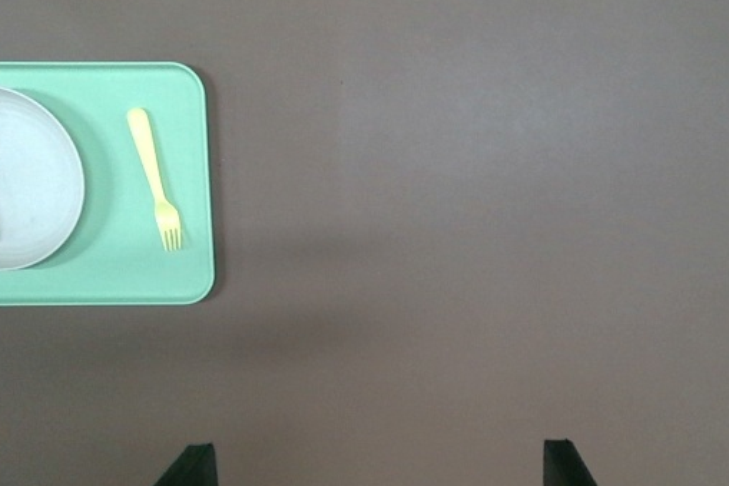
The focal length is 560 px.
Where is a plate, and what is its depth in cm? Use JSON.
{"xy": [27, 181], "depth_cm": 60.8}
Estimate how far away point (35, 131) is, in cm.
60.2
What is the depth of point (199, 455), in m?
0.140
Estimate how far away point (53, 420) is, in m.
0.652
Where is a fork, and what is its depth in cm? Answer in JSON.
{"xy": [153, 177], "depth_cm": 60.9}
